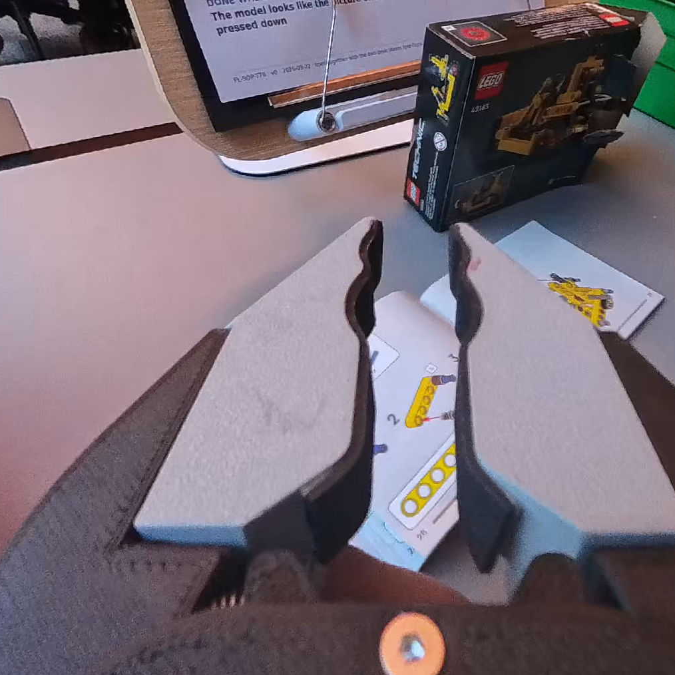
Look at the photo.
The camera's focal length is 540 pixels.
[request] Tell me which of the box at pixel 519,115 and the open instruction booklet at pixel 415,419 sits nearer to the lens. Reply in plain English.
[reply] The closer one is the open instruction booklet.
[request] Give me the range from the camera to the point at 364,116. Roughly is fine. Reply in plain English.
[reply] Estimated at 31 cm.
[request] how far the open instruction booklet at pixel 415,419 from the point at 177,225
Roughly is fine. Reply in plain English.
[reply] roughly 21 cm
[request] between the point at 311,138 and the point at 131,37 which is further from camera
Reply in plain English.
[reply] It's the point at 131,37.
